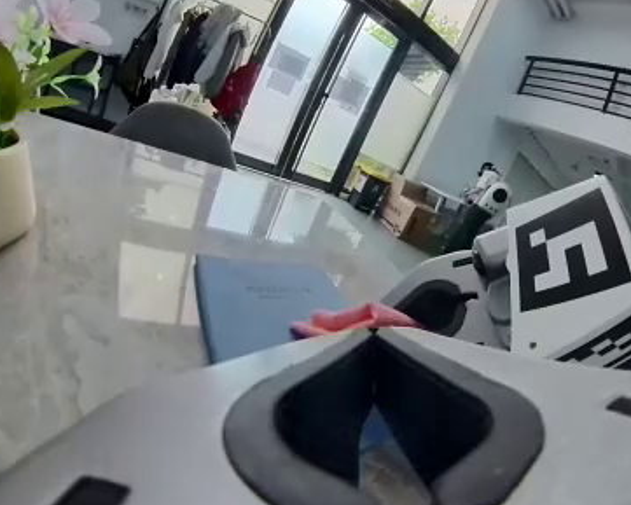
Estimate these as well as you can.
which one closer to camera, the spot at (542, 166) or the spot at (427, 60)?
=> The spot at (427, 60)
How far off is the spot at (404, 179) from whoever took this picture?
=> Roughly 3.20 meters
How much distance separates the camera from the spot at (284, 170)?
=> Roughly 3.20 meters
The spot at (189, 268) is how far from the camera?
=> Roughly 0.26 meters
What distance is the spot at (413, 100) from the camera at?
=> Roughly 3.12 meters
What's the distance to the spot at (537, 25) from the camera position?
=> Roughly 2.41 meters
How far would I have to move to get from the spot at (542, 166) to the spot at (427, 60) in a straight line?
=> Roughly 3.42 meters
